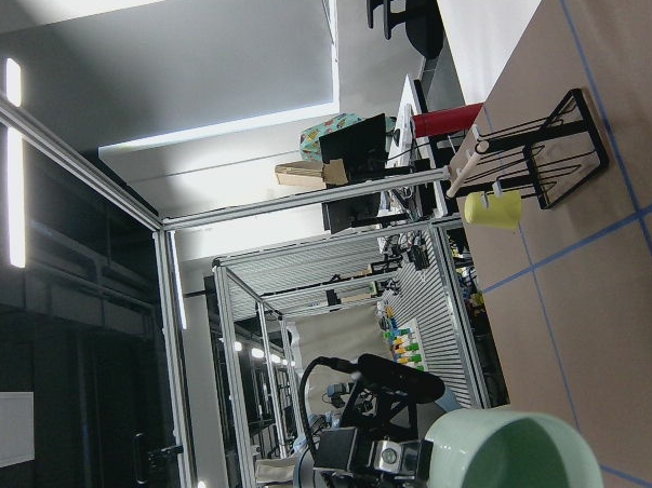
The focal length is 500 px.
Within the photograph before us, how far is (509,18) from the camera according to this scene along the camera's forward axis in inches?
46.37

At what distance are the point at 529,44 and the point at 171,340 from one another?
117.0 cm

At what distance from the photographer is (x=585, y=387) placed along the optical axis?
0.948 m

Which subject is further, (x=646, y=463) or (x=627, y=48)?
(x=646, y=463)

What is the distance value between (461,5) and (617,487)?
128.8 cm

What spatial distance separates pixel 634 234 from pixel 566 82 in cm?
27.2

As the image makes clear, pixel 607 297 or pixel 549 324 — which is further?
pixel 549 324

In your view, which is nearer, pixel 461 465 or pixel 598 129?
pixel 461 465

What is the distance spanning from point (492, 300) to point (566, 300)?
451mm

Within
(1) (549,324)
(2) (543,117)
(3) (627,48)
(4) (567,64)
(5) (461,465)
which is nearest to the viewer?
(5) (461,465)

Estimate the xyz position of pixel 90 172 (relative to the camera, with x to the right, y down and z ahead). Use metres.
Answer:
(-0.582, -0.178, 1.226)

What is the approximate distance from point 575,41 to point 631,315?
426 millimetres

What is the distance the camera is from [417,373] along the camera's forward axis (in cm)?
46.0

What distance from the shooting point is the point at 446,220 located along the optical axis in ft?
7.097

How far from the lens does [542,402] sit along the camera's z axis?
118.3 centimetres

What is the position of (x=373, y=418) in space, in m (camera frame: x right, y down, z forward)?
(0.042, 0.156, 0.446)

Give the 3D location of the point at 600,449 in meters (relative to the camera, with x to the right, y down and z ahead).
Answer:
(0.514, 0.386, 0.935)

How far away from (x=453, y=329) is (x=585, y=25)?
1546 mm

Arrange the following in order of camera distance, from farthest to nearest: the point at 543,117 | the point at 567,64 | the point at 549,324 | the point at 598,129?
the point at 549,324
the point at 543,117
the point at 567,64
the point at 598,129

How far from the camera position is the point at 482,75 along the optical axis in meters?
1.408

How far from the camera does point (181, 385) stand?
1427 mm

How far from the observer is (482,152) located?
752 mm

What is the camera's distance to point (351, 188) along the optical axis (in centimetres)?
154.0
